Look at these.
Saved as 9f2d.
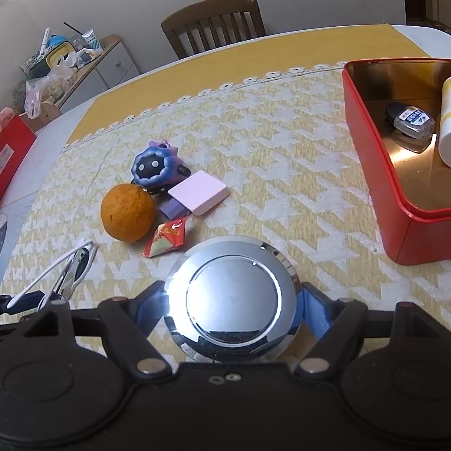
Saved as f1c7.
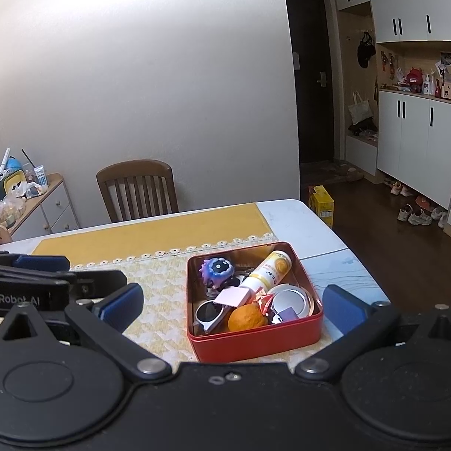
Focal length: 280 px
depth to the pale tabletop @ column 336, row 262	504mm
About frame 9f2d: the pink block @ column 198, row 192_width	40mm
